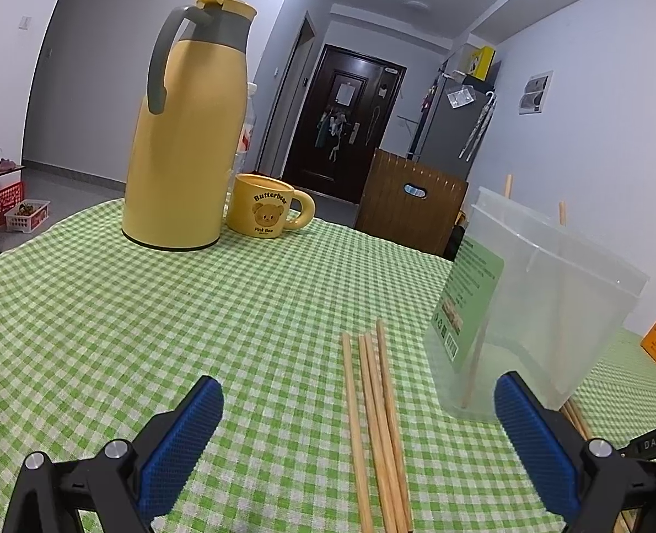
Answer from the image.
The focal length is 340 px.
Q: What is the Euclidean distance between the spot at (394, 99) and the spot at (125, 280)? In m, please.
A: 4.728
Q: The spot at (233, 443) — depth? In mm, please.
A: 182
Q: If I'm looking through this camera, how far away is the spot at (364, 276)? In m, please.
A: 0.487
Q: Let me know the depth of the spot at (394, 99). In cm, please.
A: 425.8
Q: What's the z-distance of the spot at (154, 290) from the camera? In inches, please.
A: 11.8
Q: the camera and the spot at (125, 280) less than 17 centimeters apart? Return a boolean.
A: False
